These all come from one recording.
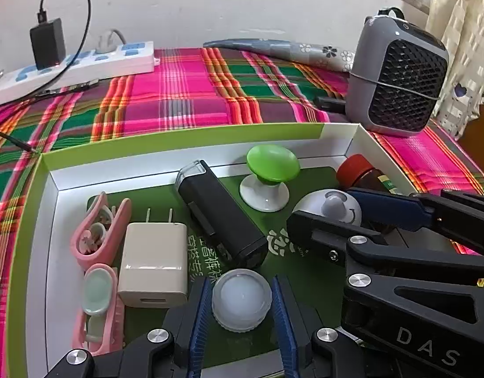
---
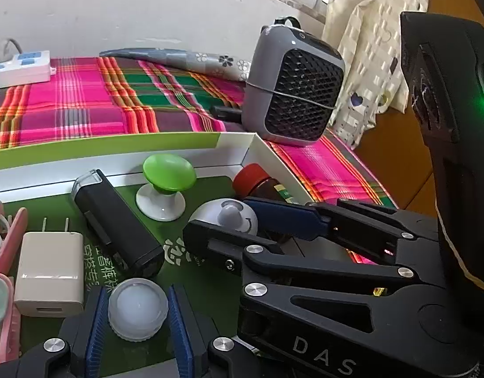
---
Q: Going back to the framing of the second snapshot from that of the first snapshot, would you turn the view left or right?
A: right
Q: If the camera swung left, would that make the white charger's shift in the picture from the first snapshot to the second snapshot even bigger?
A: no
